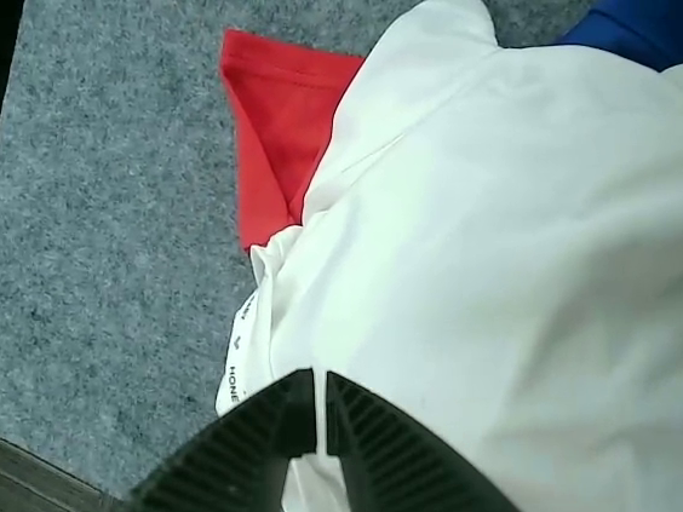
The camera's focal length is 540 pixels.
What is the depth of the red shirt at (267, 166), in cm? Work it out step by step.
Actual span ≈ 9.5 cm
Opposite edges: (251, 244), (294, 44)
Span in pixels = √((294 - 251)² + (244 - 44)²) = 205 px
Depth = focal length · actual span / span in pixels = 540 · 9.5 / 205 = 25.0 cm
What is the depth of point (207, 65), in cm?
27.2
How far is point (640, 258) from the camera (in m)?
0.16
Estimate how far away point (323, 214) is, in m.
0.22
